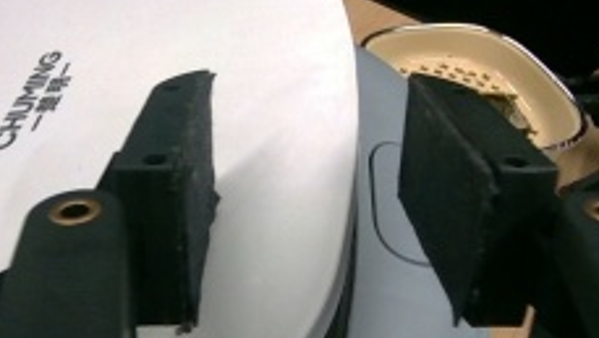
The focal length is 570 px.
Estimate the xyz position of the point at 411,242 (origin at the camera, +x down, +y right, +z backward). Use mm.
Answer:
(18, 28, -147)

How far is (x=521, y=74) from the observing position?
0.44m

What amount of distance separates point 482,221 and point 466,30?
0.40m

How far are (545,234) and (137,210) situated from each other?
57mm

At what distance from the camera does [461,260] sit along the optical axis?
0.291 feet

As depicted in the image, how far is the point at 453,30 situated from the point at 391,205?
1.102 feet

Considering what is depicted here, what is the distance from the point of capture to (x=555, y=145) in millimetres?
380

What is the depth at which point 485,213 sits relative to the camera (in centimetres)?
8.1

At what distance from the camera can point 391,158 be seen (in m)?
0.17

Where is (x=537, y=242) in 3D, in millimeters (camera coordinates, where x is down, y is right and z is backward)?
(10, 33, -81)

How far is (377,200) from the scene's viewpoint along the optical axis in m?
0.15

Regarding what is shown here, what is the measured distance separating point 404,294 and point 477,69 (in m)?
0.36

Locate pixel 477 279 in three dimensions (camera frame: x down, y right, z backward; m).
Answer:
(0.016, 0.026, -0.085)

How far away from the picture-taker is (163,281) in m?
0.08

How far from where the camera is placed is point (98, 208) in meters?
0.07

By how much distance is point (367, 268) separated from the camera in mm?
138
